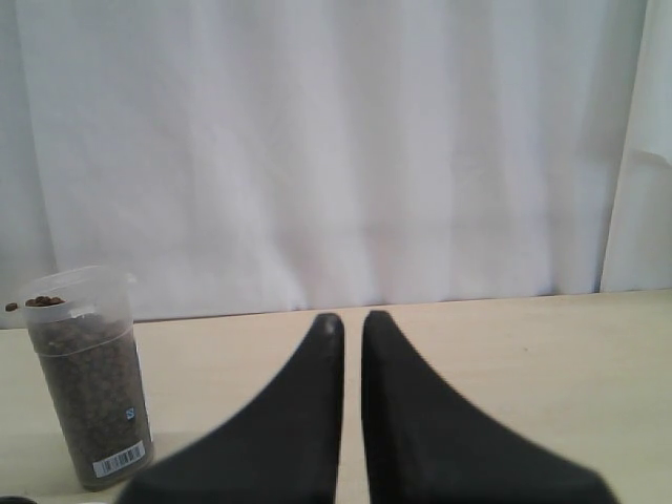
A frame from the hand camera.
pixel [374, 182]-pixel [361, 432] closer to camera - Pixel [361, 432].
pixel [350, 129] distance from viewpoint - 64.9 cm.
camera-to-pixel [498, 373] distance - 54.6 cm.
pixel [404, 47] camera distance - 62.0 cm.
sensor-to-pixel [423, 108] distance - 64.4 cm.
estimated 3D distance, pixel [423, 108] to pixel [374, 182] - 11.0 cm.
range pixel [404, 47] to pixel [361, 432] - 43.1 cm.
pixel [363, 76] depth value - 62.9 cm.
